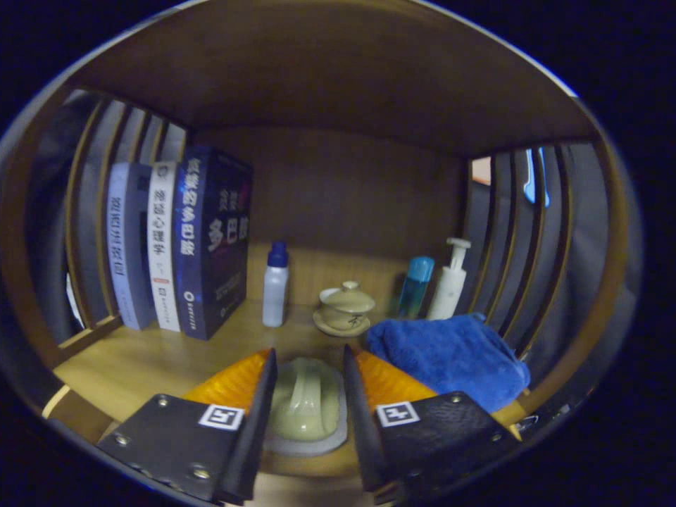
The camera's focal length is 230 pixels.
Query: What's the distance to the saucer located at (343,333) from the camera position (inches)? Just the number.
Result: 11.9
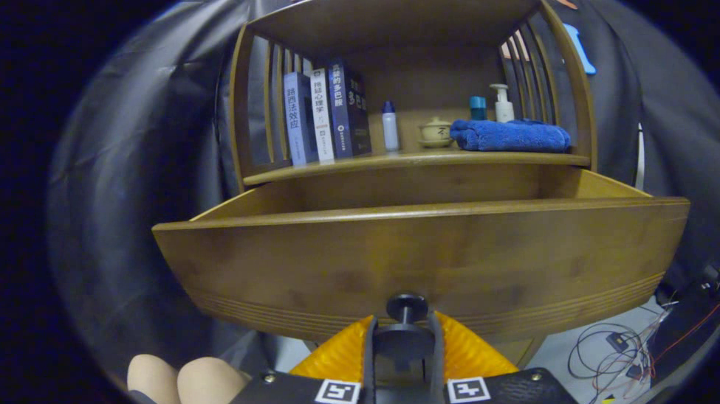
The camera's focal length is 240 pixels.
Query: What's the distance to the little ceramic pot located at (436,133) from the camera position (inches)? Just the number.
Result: 19.5
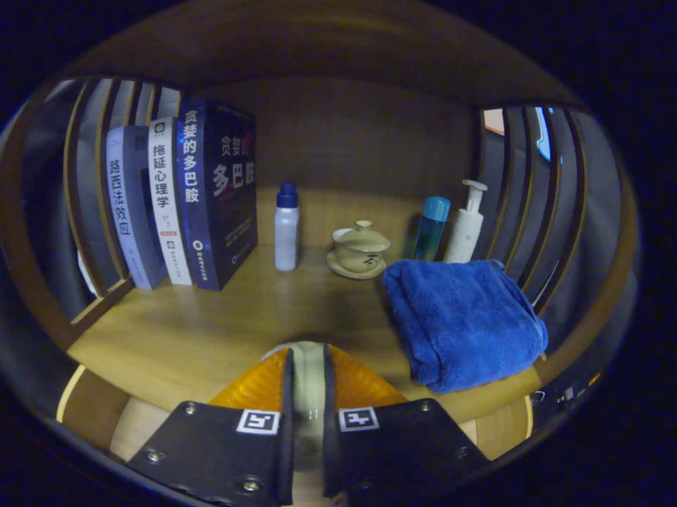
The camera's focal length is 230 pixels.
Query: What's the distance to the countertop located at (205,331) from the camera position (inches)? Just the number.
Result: 7.6
